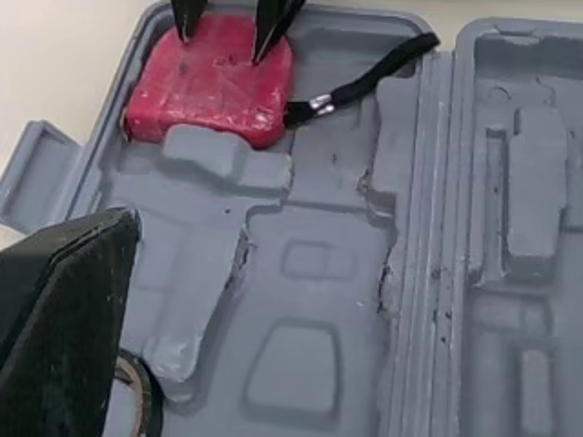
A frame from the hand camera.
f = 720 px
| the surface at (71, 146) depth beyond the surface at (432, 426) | 2.3 inches. |
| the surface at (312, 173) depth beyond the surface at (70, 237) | 7.0 inches. |
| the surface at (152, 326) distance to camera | 9.2 inches. |
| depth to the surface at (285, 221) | 9.8 inches. |
